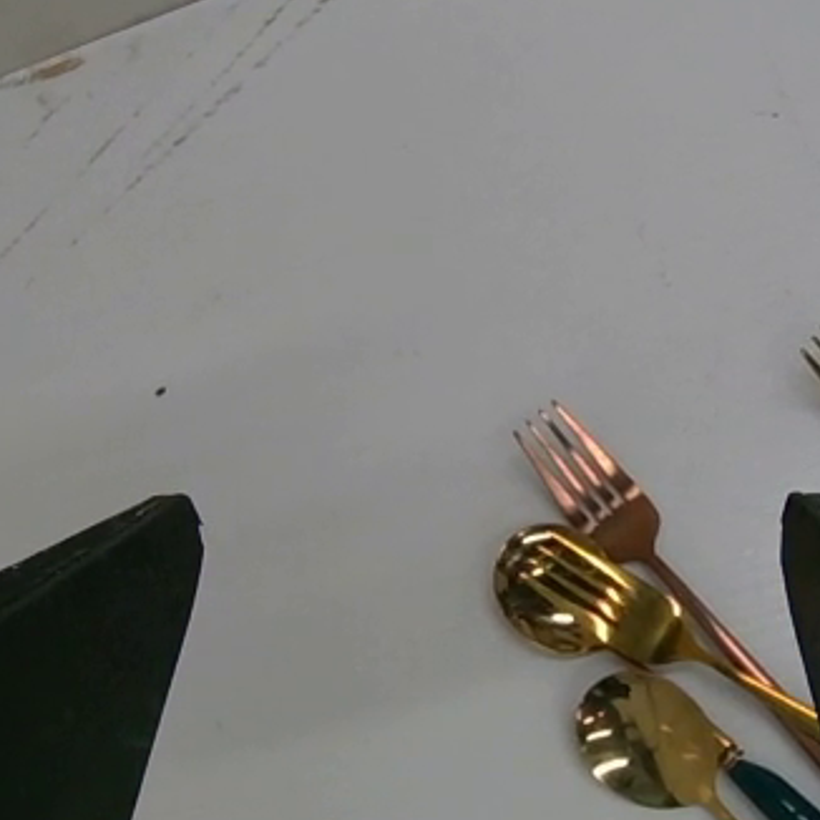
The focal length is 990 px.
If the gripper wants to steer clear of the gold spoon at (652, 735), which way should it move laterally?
left
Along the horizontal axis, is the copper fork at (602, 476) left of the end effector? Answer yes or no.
no
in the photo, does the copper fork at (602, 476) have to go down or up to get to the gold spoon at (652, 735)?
down
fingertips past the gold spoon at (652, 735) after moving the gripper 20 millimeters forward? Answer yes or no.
no
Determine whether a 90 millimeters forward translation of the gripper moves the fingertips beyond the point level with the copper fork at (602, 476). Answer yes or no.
no
